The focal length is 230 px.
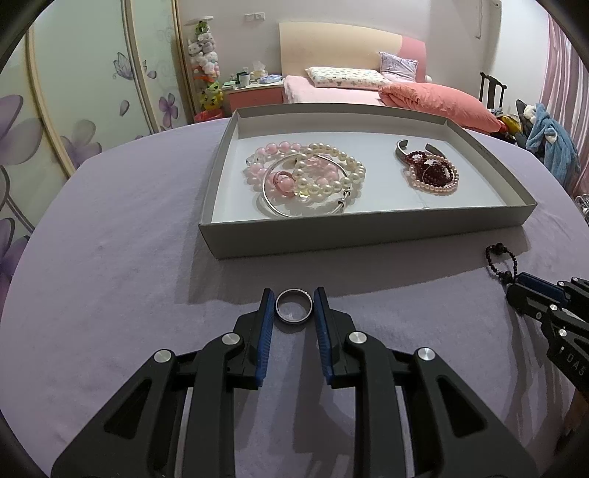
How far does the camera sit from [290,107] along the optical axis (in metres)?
0.255

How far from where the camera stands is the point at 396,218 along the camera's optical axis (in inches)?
5.09

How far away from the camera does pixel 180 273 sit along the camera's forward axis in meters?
0.141

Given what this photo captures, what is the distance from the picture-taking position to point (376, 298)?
127mm

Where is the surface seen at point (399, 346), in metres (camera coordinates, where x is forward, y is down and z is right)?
(0.107, 0.060, 0.059)

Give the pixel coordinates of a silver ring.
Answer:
(294, 310)

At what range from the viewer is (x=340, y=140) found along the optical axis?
0.250 meters

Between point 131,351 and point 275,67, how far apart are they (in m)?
2.205

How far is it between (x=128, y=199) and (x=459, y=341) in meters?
0.320

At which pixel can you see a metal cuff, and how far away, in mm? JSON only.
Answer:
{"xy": [400, 151], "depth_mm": 226}

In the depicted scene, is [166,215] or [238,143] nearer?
[166,215]

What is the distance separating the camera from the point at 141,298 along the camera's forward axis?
0.128m

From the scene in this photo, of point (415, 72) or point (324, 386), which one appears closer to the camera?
point (324, 386)

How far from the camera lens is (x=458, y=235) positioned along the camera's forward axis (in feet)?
0.506

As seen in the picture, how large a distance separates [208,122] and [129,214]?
20.8 cm

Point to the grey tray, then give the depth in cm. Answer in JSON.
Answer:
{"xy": [368, 235], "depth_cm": 14.0}

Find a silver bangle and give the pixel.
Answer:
(305, 176)

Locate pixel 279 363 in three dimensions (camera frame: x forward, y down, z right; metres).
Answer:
(0.105, 0.065, -0.007)

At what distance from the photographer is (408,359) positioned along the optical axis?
0.213ft

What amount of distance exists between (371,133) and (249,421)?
318mm

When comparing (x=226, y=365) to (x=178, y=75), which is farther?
(x=178, y=75)
